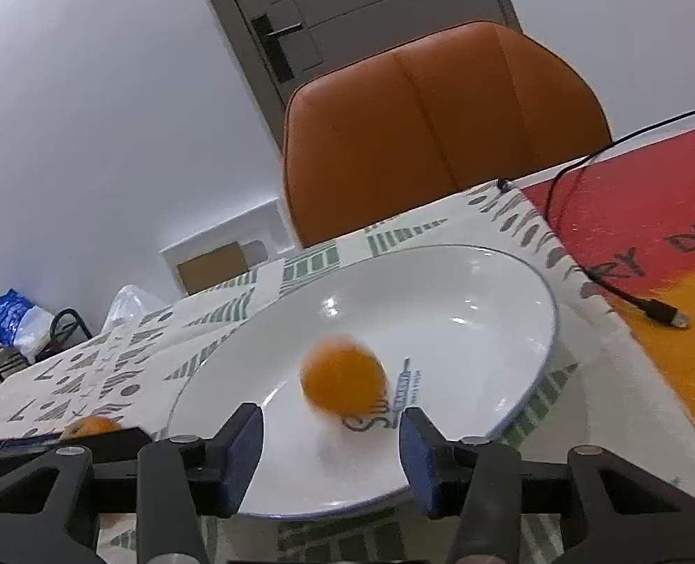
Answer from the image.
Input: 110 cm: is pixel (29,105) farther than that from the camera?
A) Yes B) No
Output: A
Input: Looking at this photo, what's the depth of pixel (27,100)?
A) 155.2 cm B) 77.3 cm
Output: A
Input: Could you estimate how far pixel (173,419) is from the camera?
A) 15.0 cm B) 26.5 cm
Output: B
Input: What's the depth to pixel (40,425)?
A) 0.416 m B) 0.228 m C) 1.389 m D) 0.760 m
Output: A
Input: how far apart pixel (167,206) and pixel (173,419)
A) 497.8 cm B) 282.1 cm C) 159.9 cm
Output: C
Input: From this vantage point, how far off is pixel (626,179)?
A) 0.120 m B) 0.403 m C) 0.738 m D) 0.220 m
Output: B
